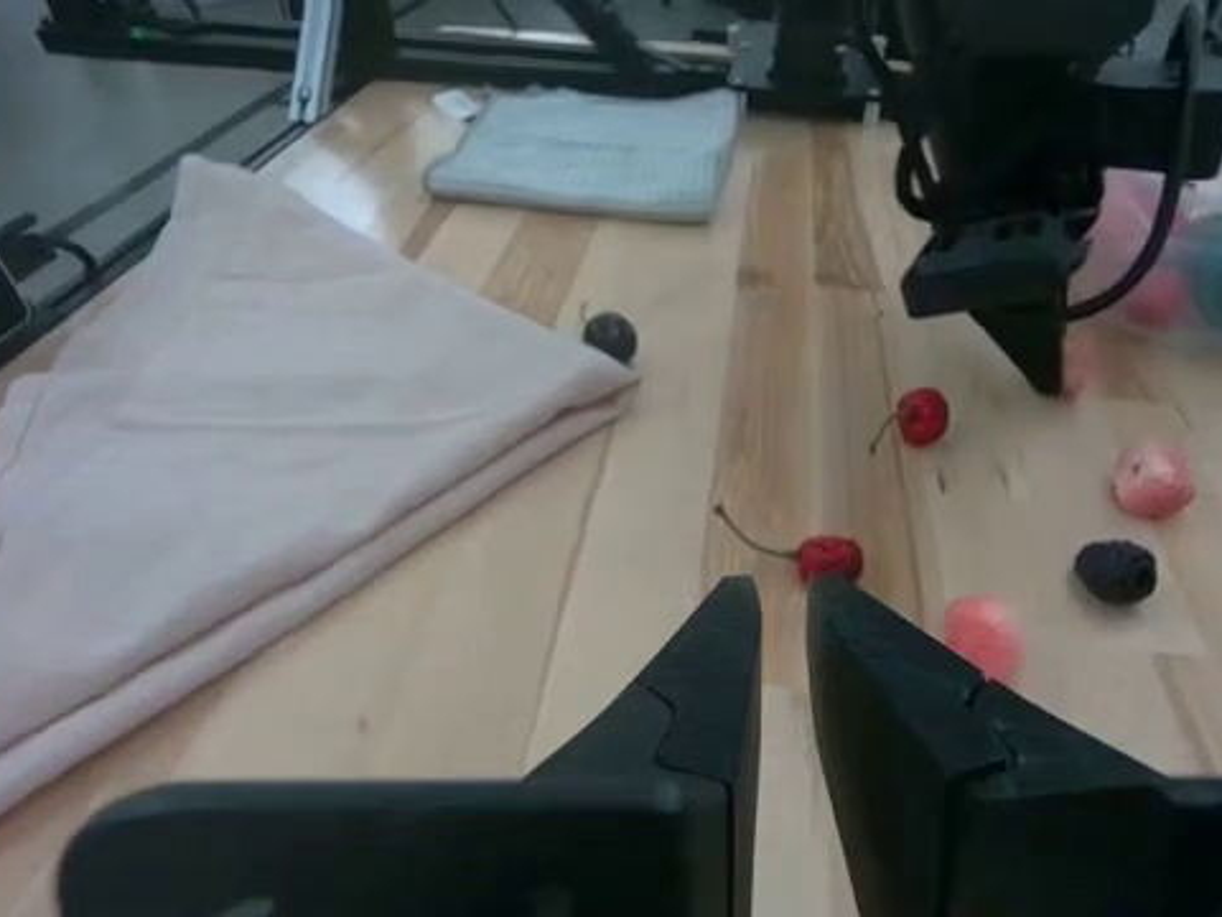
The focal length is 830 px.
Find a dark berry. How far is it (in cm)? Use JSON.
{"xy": [1116, 564], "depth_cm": 28.3}
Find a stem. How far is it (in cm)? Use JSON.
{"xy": [719, 510], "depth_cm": 31.3}
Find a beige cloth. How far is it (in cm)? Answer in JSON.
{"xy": [301, 398], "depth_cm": 34.4}
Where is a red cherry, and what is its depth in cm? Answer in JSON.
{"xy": [922, 406], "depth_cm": 34.6}
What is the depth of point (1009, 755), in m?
0.061
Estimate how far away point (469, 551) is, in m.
0.292
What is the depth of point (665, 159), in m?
0.546
